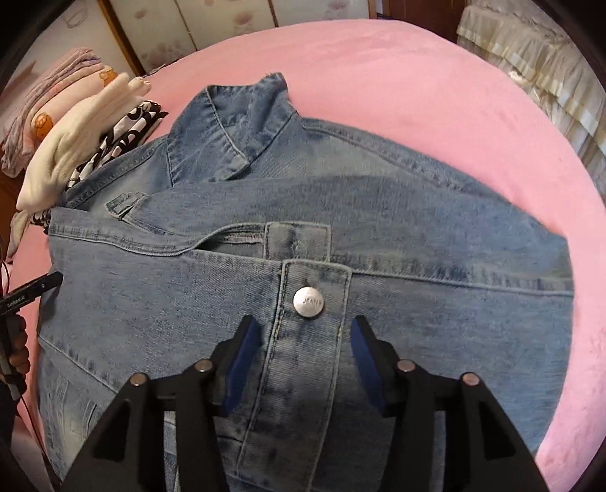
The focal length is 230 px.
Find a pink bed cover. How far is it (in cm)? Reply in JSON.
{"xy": [390, 79], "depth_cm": 22.9}
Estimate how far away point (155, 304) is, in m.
0.130
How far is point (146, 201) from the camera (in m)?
0.178
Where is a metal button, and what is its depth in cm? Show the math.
Pixel: (308, 301)
Endpoints: (297, 291), (319, 312)
Apparent size = sqrt((319 - 297)**2 + (312 - 291)**2) = 30 px
Real size ~ 1.6 cm
Depth = focal length * real size / apparent size = 230 * 1.6 / 30 = 12.3 cm
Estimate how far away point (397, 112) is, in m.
0.190
